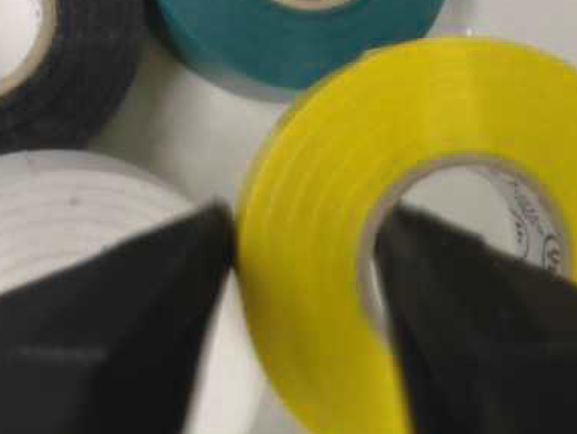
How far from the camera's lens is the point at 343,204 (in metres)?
0.14

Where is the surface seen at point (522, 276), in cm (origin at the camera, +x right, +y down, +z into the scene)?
(2.7, 0.7, 11.2)

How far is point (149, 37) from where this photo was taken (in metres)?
0.21

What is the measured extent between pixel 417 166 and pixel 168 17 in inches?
3.07

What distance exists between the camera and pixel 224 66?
0.20 meters

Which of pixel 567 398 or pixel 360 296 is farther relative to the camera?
pixel 360 296

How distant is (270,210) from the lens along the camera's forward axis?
14.4 centimetres

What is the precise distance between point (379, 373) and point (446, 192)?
10.2 cm

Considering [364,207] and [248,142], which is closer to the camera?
[364,207]

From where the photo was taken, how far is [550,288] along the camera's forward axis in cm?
10.7

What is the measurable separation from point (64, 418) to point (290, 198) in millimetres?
67

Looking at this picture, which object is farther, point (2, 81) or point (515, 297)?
point (2, 81)

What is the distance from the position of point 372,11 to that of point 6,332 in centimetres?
13.6

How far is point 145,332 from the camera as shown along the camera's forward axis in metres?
0.11

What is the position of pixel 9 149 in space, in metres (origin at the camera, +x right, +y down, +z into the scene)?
(-0.053, -0.013, 0.189)

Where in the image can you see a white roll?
(29, 259)

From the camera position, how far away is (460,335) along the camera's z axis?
0.10 metres

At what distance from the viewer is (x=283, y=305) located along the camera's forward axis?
0.14 metres
